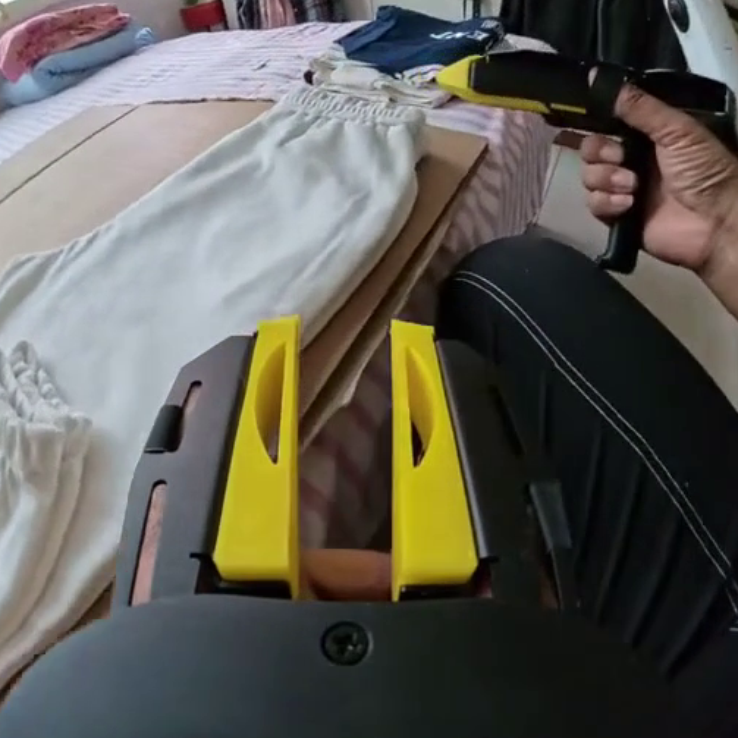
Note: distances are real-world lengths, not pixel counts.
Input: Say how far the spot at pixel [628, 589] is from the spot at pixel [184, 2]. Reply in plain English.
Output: About 368.7 centimetres.
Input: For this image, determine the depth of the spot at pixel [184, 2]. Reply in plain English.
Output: That's 205.9 centimetres.
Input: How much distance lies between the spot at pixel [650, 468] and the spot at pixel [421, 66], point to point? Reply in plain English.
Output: That's roughly 79.8 centimetres.
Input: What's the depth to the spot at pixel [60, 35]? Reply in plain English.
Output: Around 119.4 centimetres.
